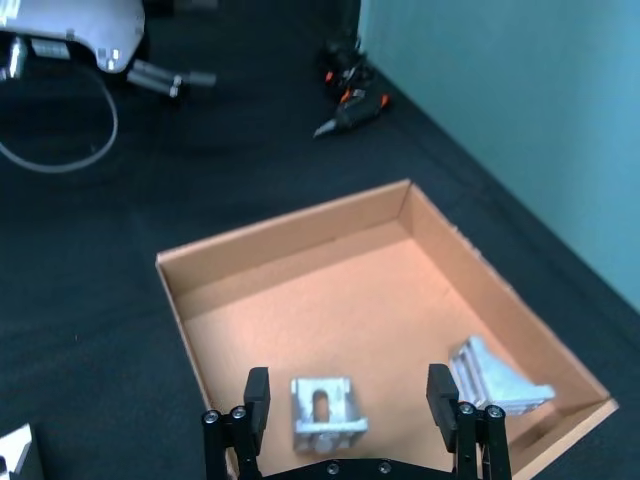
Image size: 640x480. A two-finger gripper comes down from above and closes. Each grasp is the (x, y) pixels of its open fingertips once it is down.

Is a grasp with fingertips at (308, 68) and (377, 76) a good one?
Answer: Yes

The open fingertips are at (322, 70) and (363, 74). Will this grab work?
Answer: No

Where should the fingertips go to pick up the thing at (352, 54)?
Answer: [[317, 84], [394, 93]]

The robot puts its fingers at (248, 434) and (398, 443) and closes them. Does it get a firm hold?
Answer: Yes

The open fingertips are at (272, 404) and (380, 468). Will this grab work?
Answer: Yes

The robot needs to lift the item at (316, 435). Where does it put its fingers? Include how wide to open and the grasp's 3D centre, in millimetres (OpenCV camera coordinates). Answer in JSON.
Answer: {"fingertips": [[326, 413], [326, 468]], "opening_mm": 27, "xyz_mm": [4, 107, 210]}

